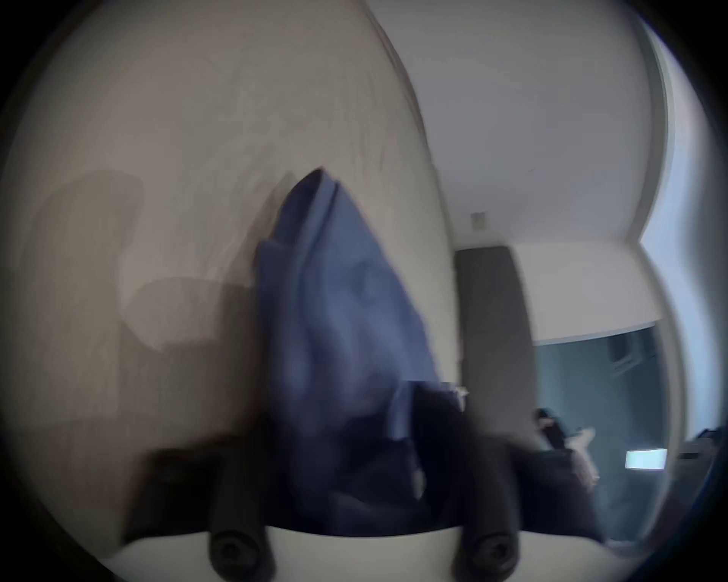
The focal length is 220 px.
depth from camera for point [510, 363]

Around 40.0 in

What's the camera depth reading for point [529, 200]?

Around 44.7 in

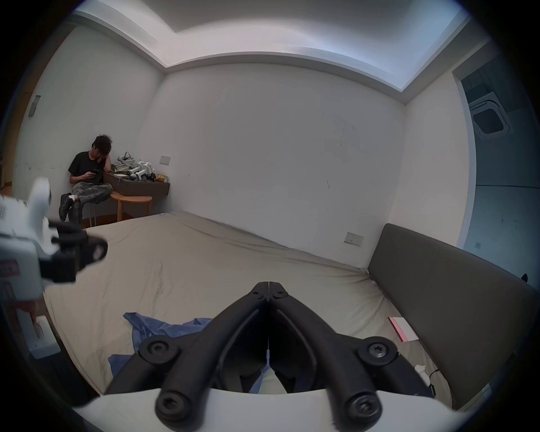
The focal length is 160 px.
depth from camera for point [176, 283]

Around 22.2 in

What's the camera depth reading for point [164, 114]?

Around 58.9 in

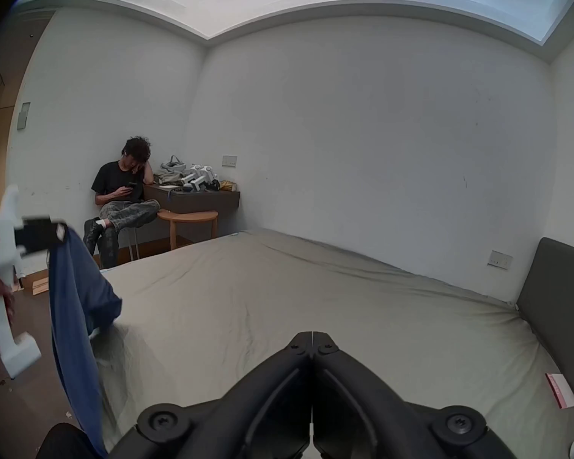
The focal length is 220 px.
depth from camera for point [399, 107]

Around 43.1 in

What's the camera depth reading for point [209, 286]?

Around 31.2 in

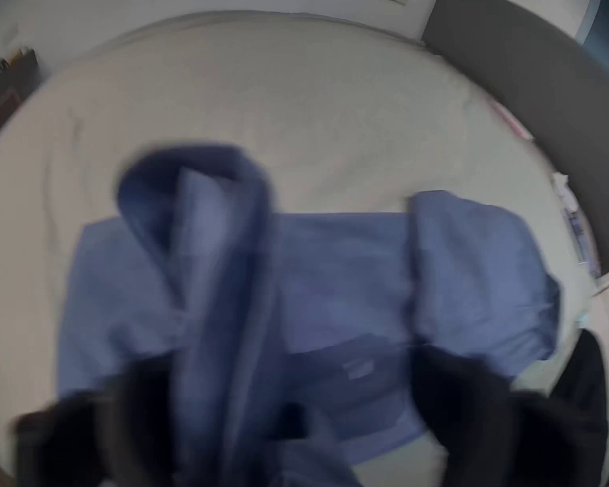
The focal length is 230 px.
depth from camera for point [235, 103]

Around 8.9 in

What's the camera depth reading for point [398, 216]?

Around 7.3 in

